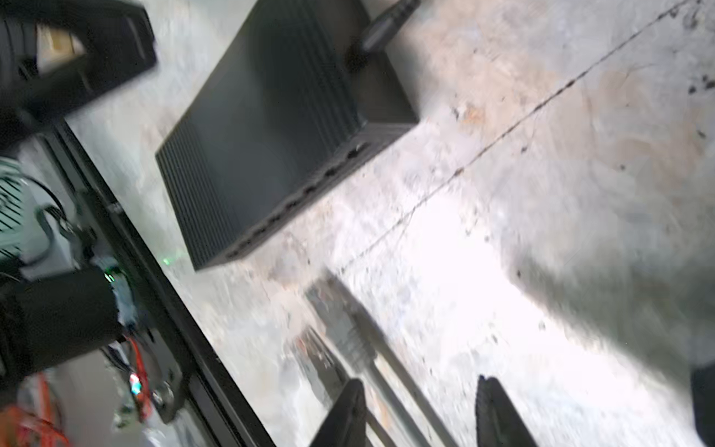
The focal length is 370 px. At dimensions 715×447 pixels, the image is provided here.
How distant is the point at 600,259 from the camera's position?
0.10 m

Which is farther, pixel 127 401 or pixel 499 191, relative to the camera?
pixel 127 401

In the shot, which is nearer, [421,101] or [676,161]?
[676,161]

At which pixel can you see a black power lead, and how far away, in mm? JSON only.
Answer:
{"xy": [391, 20], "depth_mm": 114}

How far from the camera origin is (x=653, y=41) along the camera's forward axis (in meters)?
0.08

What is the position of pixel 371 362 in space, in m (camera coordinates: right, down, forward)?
(0.008, 0.054, 0.164)

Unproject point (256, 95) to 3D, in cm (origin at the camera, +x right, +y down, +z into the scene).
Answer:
(-3.9, -4.8, 15.3)

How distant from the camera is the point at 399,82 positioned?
0.446ft

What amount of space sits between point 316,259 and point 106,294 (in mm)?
213

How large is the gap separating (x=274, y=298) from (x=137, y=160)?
0.17 m

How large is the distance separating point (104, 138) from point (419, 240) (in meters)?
0.31

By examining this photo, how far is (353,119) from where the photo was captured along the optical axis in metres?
0.12

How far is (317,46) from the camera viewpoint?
4.90 inches

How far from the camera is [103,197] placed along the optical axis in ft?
1.20

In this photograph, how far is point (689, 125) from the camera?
80 mm

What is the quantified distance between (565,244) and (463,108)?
5.3cm

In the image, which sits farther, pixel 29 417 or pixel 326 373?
pixel 29 417

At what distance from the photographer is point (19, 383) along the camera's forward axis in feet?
0.95
